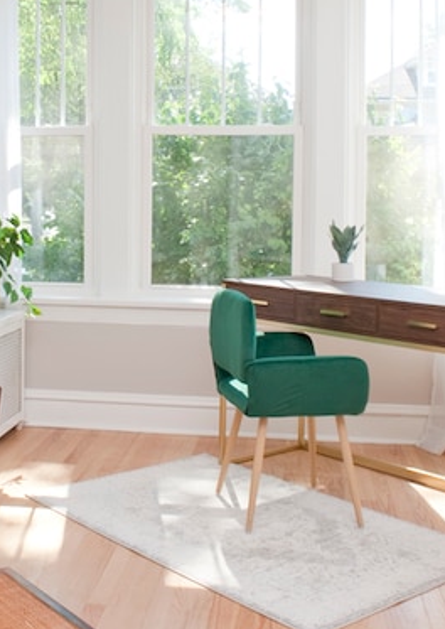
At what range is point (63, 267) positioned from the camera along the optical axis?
4.62 metres

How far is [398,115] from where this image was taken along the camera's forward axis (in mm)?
4412

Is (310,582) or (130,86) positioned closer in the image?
(310,582)

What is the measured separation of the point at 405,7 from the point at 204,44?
0.97 metres

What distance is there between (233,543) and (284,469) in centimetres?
90

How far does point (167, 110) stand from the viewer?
178 inches

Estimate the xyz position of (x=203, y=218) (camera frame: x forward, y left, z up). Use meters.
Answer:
(4.55, 0.10, 0.48)

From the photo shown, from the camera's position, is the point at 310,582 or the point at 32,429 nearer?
the point at 310,582

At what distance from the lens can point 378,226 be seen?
4471 mm

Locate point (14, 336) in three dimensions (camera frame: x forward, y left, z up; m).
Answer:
(4.42, 1.02, -0.10)

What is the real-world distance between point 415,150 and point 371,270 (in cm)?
61

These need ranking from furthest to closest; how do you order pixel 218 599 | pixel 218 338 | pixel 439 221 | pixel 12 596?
1. pixel 439 221
2. pixel 218 338
3. pixel 218 599
4. pixel 12 596

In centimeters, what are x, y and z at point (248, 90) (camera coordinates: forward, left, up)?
(447, -13, 111)

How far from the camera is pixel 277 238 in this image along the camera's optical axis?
453 centimetres

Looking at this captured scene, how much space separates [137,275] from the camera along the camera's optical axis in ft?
15.0

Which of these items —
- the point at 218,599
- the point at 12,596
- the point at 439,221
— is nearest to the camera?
the point at 12,596

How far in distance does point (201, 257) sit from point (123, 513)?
157cm

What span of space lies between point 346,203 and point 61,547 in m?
2.20

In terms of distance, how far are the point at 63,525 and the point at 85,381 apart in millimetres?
1389

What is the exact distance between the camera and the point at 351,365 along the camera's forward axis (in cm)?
322

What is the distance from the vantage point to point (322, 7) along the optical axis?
4304 millimetres

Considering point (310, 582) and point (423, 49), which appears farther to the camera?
point (423, 49)

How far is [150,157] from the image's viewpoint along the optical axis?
4538 millimetres
